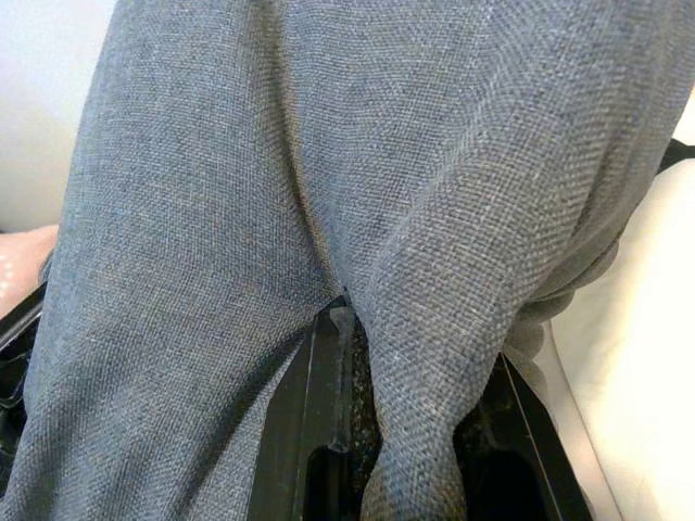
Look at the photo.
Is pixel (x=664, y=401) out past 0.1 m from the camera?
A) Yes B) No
A)

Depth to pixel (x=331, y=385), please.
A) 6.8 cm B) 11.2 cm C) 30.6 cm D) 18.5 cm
A)

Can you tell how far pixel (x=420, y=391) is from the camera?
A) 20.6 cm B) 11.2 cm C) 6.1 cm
C)

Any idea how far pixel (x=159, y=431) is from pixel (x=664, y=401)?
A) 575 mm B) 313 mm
B)

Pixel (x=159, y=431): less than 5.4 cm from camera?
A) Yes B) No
B)

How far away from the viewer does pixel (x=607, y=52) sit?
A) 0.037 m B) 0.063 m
B)

